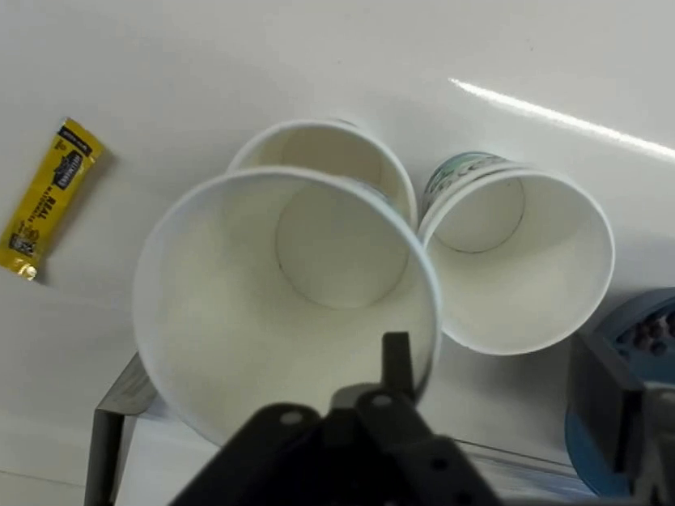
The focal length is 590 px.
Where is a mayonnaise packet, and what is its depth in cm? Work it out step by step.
Location: (75, 150)
Opposite edges: (28, 188), (66, 208)
Size in pixels = sqrt((66 - 28)^2 + (208 - 188)^2) = 43 px
Physical size: about 2.5 cm
Depth = focal length * physical size / size in pixels = 590 * 2.5 / 43 = 34.3 cm
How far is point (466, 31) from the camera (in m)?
0.336
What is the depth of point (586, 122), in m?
0.359
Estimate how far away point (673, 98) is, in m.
0.355
